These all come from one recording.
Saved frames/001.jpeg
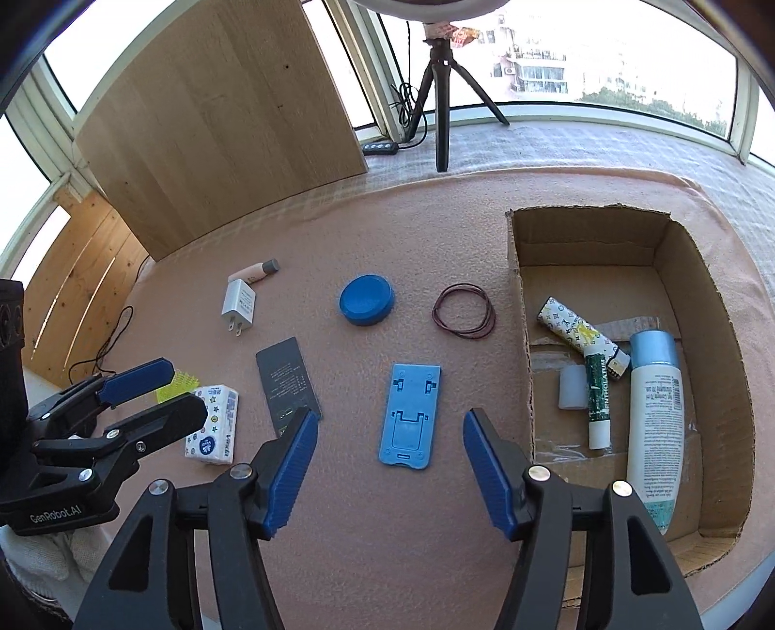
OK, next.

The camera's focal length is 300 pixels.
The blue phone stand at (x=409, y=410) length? 75 millimetres
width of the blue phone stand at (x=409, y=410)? 37 millimetres
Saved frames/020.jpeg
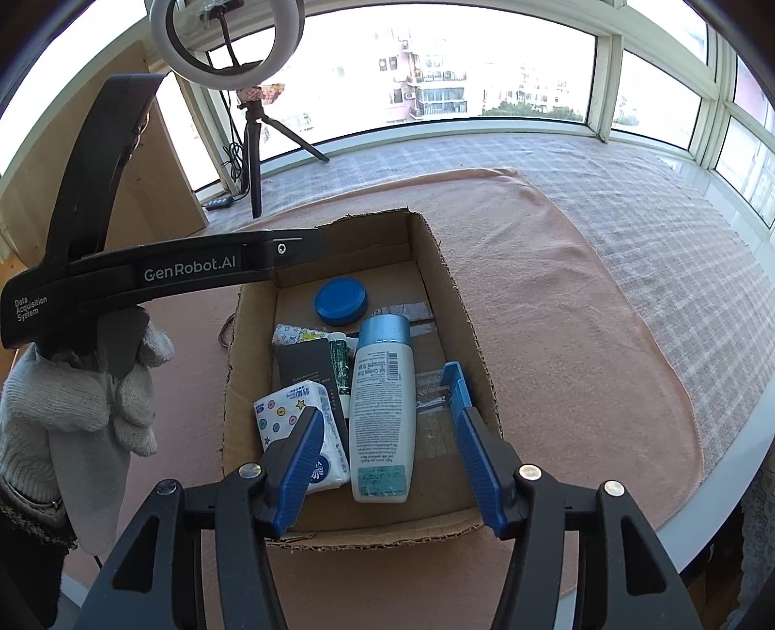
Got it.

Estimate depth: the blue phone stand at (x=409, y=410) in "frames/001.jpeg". 211 millimetres
